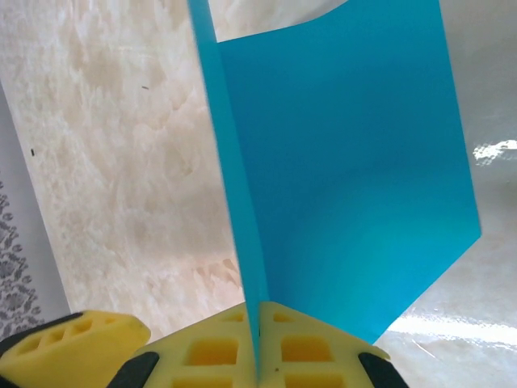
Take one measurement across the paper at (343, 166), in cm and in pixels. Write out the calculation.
True span ≈ 14.4 cm
Edges: (316, 18), (375, 340)
Span in the image = √((375 − 316)² + (340 − 18)²) = 327 px
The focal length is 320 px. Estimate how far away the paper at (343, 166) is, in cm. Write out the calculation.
Depth = focal length × true span / span in the image = 320 × 14.4 / 327 = 14.1 cm
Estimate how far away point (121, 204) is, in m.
0.308
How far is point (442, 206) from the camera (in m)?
0.116
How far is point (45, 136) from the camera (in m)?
0.428
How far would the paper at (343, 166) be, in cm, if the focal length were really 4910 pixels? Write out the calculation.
Depth = focal length × true span / span in the image = 4910 × 14.4 / 327 = 216.2 cm
